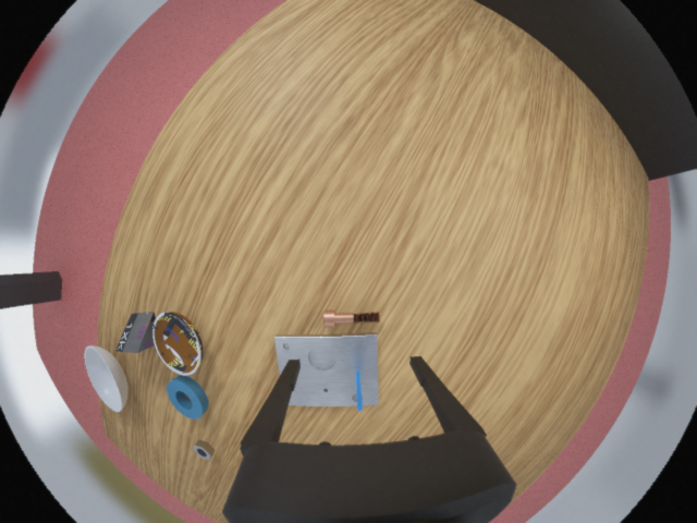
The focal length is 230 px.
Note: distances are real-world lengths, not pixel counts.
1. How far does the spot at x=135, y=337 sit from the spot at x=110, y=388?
Approx. 23 cm.
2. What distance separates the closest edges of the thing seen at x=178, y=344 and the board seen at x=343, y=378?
Approx. 10 cm.
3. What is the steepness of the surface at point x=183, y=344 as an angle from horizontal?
Approx. 0°.
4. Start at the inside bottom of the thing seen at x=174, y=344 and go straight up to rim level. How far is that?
Approx. 2 cm.
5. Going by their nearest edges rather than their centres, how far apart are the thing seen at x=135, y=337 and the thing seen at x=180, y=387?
Approx. 6 cm.
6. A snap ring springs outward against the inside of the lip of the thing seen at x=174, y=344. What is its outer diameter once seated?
Approx. 8 cm.
